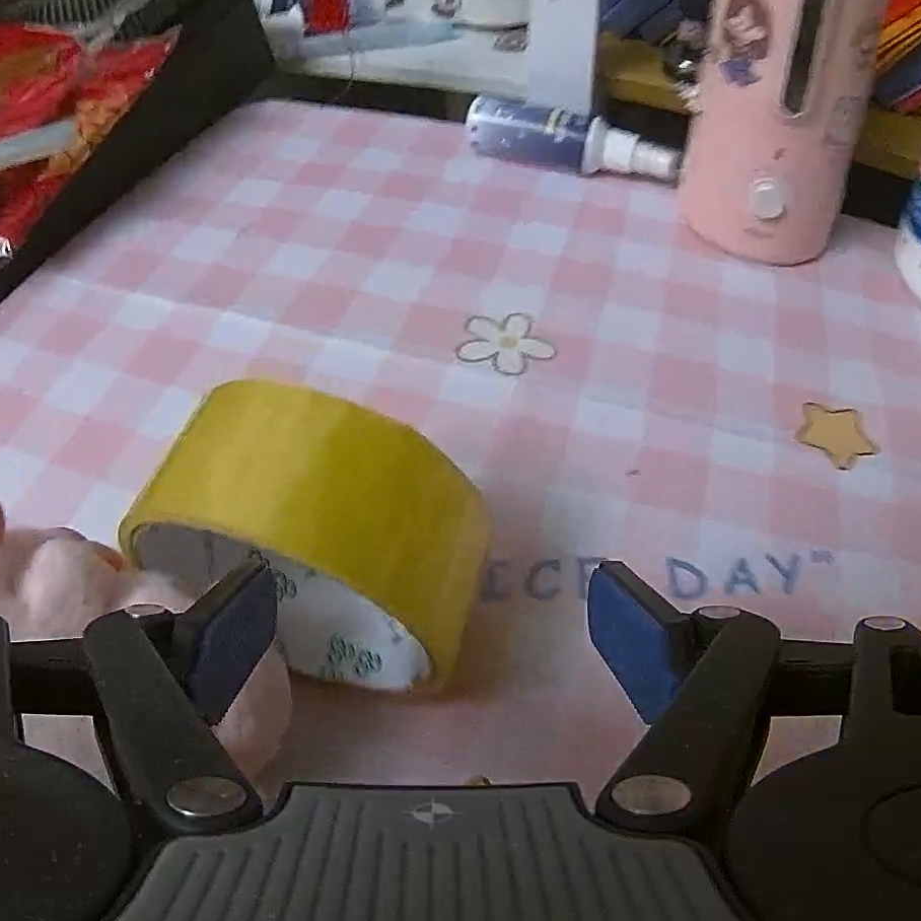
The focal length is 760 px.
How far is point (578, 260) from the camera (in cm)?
36.0
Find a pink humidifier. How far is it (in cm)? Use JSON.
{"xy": [788, 98], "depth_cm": 29.4}
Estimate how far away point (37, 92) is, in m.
0.381
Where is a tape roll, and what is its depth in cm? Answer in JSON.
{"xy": [313, 504], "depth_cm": 16.6}
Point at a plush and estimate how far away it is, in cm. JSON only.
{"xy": [50, 585], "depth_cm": 15.9}
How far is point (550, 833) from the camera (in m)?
0.052
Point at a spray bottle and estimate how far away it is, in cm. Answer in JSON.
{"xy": [555, 134], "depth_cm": 40.3}
